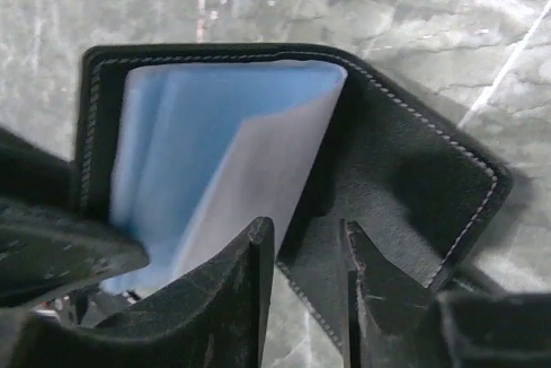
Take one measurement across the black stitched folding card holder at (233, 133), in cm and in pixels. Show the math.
Actual span: about 12.1 cm
Edges: (77, 137), (483, 228)
Span in pixels = sqrt((483 - 77)^2 + (228 - 137)^2) = 416 px
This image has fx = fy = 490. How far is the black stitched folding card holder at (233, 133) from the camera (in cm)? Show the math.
Distance = focal length * actual span / span in pixels = 490 * 12.1 / 416 = 14.3 cm
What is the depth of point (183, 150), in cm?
14.8
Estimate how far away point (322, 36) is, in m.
0.176
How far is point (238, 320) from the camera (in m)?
0.092
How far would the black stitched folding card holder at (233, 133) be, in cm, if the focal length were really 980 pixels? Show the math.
Distance = focal length * actual span / span in pixels = 980 * 12.1 / 416 = 28.5 cm
